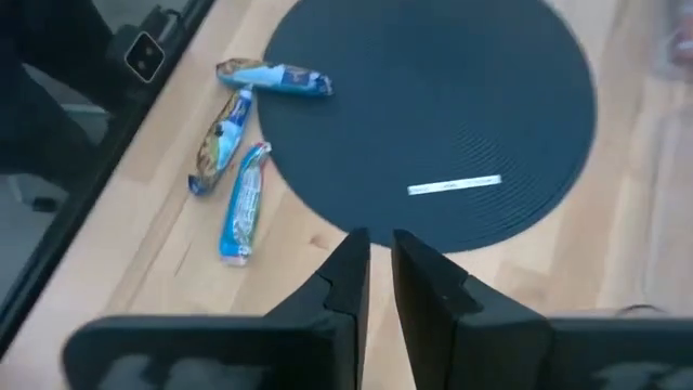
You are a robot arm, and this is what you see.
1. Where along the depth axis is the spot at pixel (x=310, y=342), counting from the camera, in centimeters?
3 centimeters.
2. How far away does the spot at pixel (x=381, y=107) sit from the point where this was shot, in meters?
0.40 meters.
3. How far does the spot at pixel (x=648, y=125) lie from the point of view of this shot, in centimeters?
39 centimeters.
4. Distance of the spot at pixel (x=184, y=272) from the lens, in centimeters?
35 centimeters.
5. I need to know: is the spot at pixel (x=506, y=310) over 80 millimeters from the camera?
No.
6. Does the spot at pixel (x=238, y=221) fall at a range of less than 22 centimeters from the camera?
No.
